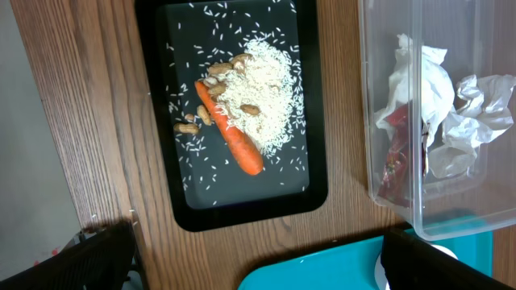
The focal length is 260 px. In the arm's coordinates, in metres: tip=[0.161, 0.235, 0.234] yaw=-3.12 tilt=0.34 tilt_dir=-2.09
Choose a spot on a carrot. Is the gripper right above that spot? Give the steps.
Carrot: pixel (246, 154)
Where the gripper would land: (223, 141)
Gap right in the picture ≈ 0.025 m
Gap up in the picture ≈ -0.013 m
Picture right, in the arm's axes = (cos(yaw), sin(yaw)) = (cos(-3.12), sin(-3.12)) = (-1.000, -0.022)
Picture up, in the arm's axes = (-sin(yaw), cos(yaw)) = (0.022, -1.000)
Move = gap right * picture right + gap up * picture up = 0.025 * (-1.000, -0.022) + (-0.013) * (0.022, -1.000) = (-0.025, 0.012) m
Target = tip + move = (0.161, 0.235) + (-0.025, 0.012) = (0.136, 0.247) m
Length of the move = sqrt((-0.025)^2 + 0.012^2) = 0.028 m
Lined up (within 0.02 m)? 0.028 >= 0.02, so no
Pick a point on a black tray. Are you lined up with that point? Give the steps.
Black tray: pixel (243, 198)
Where the gripper would land: (223, 141)
Gap right in the picture ≈ 0.024 m
Gap up in the picture ≈ -0.077 m
Picture right, in the arm's axes = (cos(yaw), sin(yaw)) = (cos(-3.12), sin(-3.12)) = (-1.000, -0.022)
Picture up, in the arm's axes = (-sin(yaw), cos(yaw)) = (0.022, -1.000)
Move = gap right * picture right + gap up * picture up = 0.024 * (-1.000, -0.022) + (-0.077) * (0.022, -1.000) = (-0.026, 0.076) m
Target = tip + move = (0.161, 0.235) + (-0.026, 0.076) = (0.135, 0.311) m
Length of the move = sqrt((-0.026)^2 + 0.076^2) = 0.080 m
Lined up (within 0.02 m)? 0.080 >= 0.02, so no
